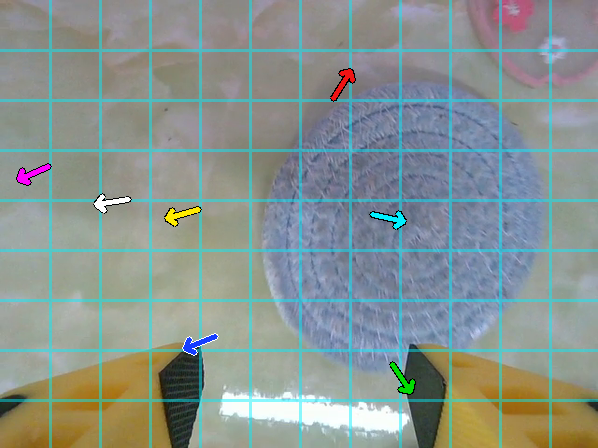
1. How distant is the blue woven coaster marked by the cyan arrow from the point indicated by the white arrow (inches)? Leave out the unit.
4.2
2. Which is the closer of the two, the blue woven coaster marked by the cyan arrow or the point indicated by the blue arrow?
point indicated by the blue arrow
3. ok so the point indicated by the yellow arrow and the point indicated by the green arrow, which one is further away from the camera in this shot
point indicated by the yellow arrow
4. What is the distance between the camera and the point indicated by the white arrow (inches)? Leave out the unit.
4.9
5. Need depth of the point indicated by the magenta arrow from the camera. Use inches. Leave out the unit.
4.7
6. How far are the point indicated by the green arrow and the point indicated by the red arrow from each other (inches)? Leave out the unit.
4.0
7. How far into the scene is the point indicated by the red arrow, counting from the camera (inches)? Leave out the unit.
5.0
